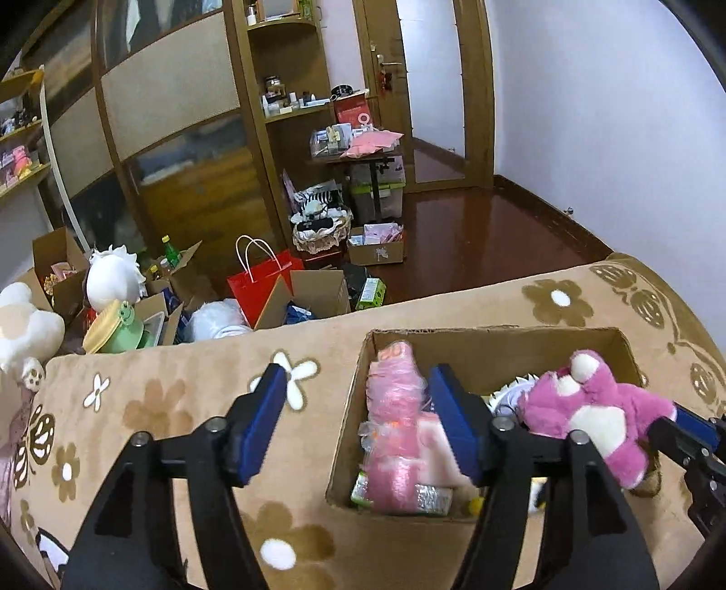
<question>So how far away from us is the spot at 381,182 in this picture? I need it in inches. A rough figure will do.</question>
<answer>53 inches.</answer>
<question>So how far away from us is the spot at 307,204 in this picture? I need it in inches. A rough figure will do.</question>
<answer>46 inches.</answer>
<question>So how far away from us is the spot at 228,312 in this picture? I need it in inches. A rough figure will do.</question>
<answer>32 inches.</answer>
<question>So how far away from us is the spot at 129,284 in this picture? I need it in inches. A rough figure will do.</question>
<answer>27 inches.</answer>
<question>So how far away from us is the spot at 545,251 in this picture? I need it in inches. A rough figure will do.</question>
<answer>49 inches.</answer>
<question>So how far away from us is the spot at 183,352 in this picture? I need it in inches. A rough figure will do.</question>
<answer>15 inches.</answer>
